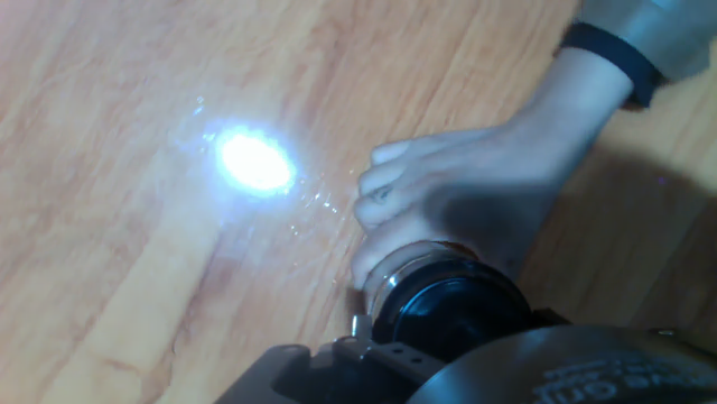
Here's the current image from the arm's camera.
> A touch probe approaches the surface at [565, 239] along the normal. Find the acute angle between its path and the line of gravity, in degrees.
0
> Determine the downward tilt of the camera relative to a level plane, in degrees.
87
